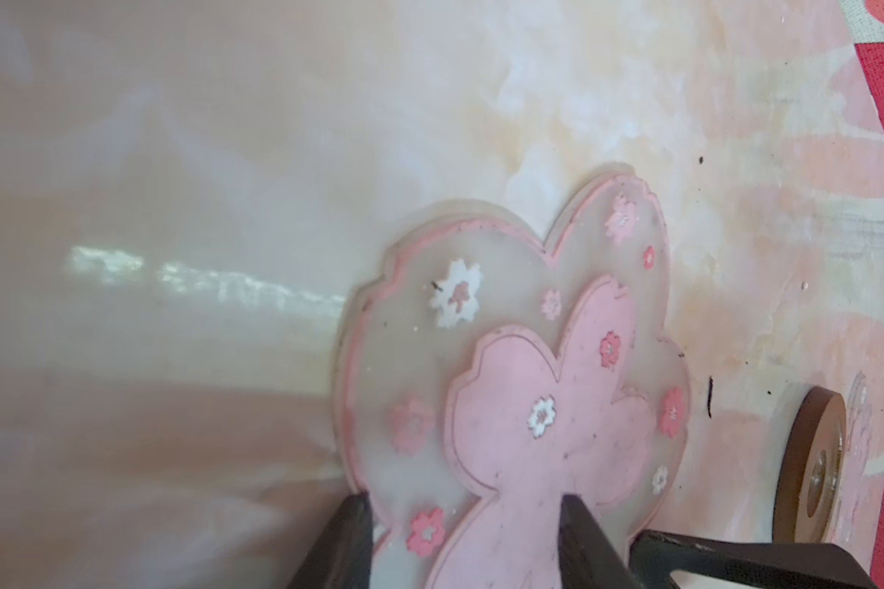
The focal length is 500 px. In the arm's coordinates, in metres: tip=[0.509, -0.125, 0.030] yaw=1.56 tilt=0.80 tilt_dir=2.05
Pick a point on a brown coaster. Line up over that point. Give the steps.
Brown coaster: pixel (809, 482)
Going straight down, the gripper lands at: (422, 483)
Offset right in the picture ≈ 0.288 m
Offset up in the picture ≈ -0.119 m
Picture right, in the arm's axes = (cos(yaw), sin(yaw)) = (cos(1.56), sin(1.56)) = (0.011, 1.000)
Picture up, in the arm's axes = (-sin(yaw), cos(yaw)) = (-1.000, 0.011)
Move = offset right × picture right + offset up × picture up = 0.288 × (0.011, 1.000) + (-0.119) × (-1.000, 0.011) = (0.122, 0.287) m
Goal = tip + move = (0.509, -0.125) + (0.122, 0.287) = (0.631, 0.162) m
Length of the move = √(0.122² + 0.287²) = 0.312 m
Lined up to begin with (within 0.02 m)? 0.312 ≥ 0.02, so no
